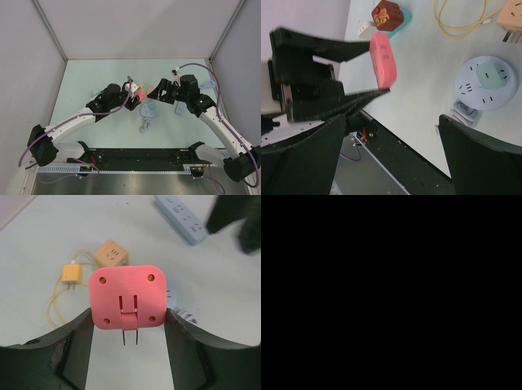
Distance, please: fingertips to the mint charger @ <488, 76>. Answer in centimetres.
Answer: 18.5
